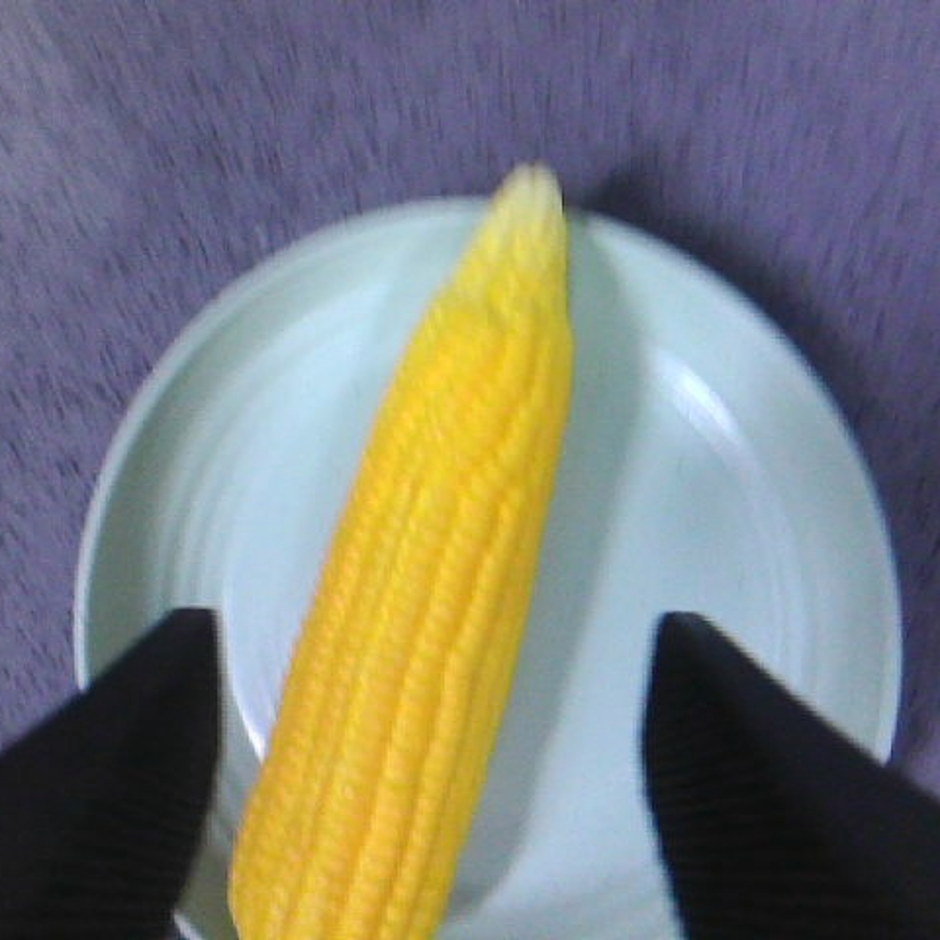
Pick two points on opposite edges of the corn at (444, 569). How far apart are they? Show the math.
True size: about 4.4 cm
Endpoints: (336, 537), (529, 595)
Size in pixels = sqrt((529 - 336)^2 + (595 - 537)^2) = 202 px
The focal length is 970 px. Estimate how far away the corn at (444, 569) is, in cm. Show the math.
Depth = focal length * true size / size in pixels = 970 * 4.4 / 202 = 21.1 cm
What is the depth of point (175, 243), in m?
0.277
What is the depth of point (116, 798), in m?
0.084
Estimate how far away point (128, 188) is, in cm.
28.2
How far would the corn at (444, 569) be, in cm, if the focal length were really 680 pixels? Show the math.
Depth = focal length * true size / size in pixels = 680 * 4.4 / 202 = 14.8 cm
